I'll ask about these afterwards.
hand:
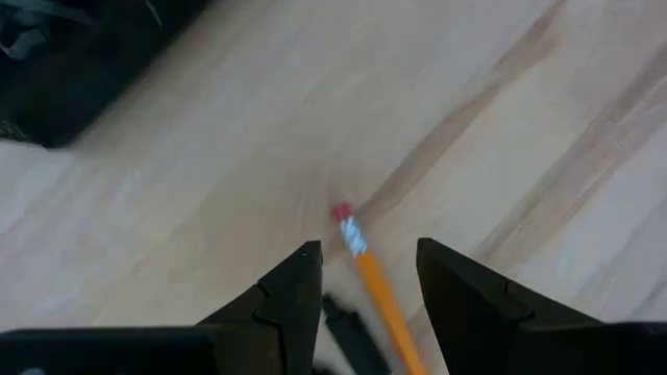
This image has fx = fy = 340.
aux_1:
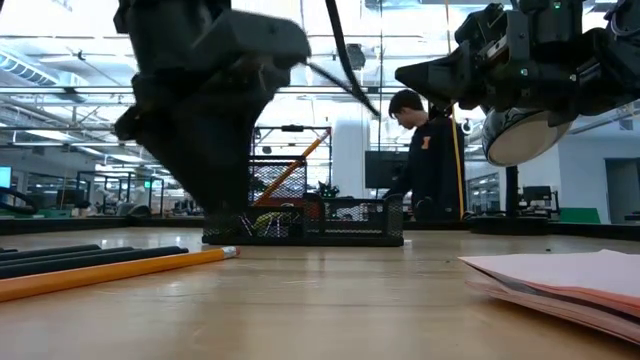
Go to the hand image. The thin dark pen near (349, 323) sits 1.7 inches from the gripper's fingertips.
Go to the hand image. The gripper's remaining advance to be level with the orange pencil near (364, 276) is 0.7 inches.
